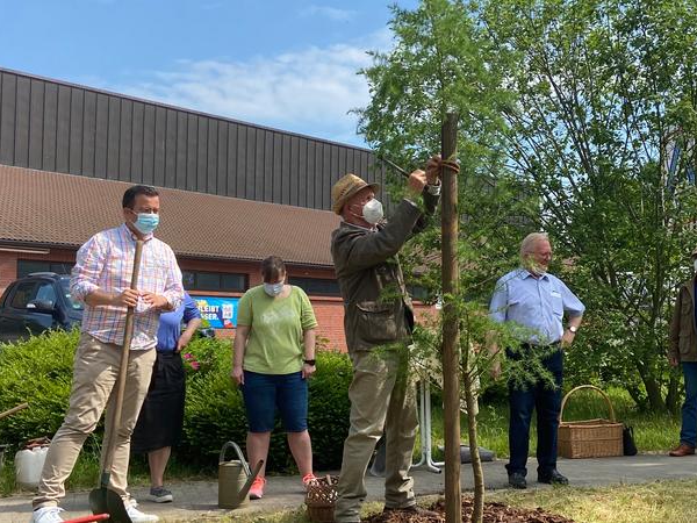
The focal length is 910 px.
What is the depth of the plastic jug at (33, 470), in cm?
597.3
